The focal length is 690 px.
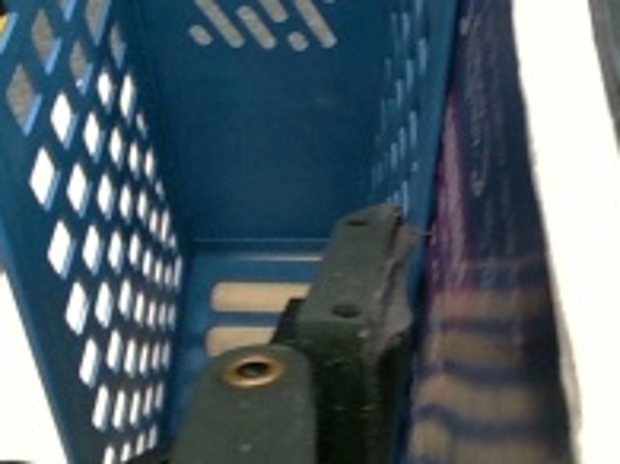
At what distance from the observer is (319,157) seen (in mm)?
294

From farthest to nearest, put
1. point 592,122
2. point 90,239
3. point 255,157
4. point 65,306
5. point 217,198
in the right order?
point 217,198 → point 255,157 → point 90,239 → point 65,306 → point 592,122

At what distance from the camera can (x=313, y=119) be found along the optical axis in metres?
0.275

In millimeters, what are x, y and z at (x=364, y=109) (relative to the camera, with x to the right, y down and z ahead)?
(22, -48, 270)

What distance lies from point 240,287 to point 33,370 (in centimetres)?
9.3

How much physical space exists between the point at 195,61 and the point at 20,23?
0.103 metres

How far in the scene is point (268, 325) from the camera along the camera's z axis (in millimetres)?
335

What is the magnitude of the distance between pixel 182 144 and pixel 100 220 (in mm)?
87

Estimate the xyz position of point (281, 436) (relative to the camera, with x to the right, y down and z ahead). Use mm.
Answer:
(-2, 18, 64)

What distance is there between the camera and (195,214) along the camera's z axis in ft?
1.064

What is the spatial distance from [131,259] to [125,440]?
0.197 ft

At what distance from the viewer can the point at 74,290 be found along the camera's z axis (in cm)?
19.2

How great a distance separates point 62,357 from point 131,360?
6.7cm

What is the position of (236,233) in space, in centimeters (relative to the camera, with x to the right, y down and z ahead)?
(-3.3, 0.1, 34.0)

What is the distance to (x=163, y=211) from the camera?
282mm

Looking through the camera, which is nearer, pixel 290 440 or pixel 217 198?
pixel 290 440

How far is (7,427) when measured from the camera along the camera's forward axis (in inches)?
12.35

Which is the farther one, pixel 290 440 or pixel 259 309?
pixel 259 309

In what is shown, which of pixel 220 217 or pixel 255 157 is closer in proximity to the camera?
pixel 255 157

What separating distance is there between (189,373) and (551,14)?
0.924ft

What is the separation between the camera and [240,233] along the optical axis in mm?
340

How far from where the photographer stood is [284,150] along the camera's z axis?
29.0 centimetres

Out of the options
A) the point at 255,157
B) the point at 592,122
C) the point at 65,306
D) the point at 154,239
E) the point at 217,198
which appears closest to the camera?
the point at 592,122
